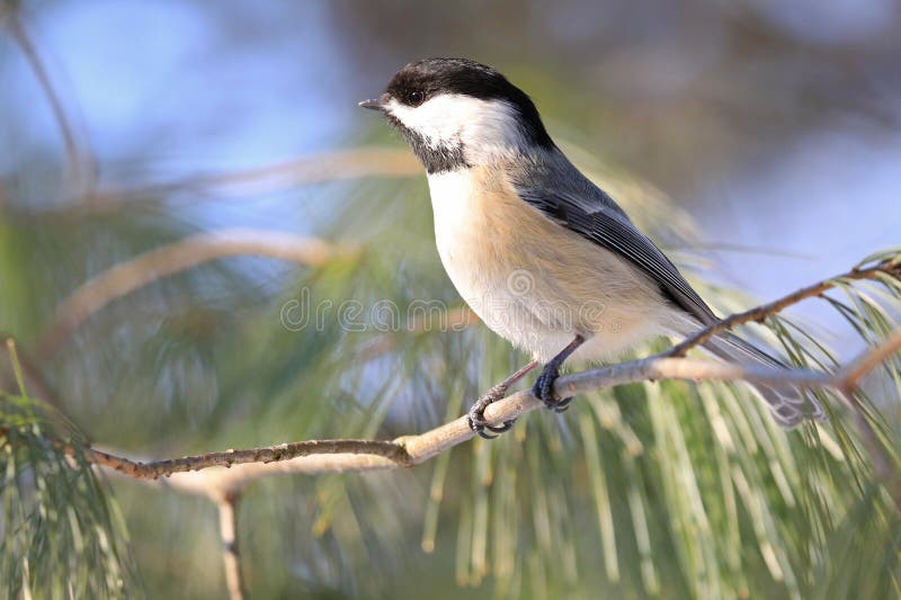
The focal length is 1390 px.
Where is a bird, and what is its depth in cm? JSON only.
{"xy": [542, 236], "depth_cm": 30.4}
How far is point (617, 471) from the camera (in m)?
0.296
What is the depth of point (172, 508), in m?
0.350
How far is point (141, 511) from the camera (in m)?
0.351
